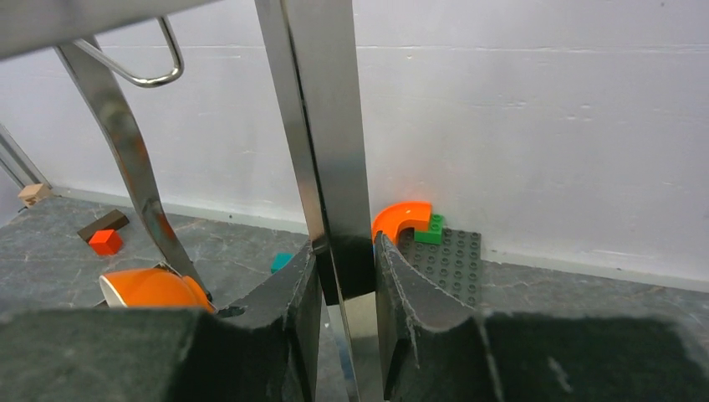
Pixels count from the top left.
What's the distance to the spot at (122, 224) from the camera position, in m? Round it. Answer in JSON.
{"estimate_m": 0.53}
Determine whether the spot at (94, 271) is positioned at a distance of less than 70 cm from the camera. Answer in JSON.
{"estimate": true}
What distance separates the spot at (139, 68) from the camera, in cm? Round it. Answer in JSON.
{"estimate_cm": 43}
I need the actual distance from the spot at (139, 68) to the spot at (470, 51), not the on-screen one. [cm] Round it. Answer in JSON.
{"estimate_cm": 38}
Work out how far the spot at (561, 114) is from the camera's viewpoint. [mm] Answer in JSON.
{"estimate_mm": 334}
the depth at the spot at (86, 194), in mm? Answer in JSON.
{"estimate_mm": 610}
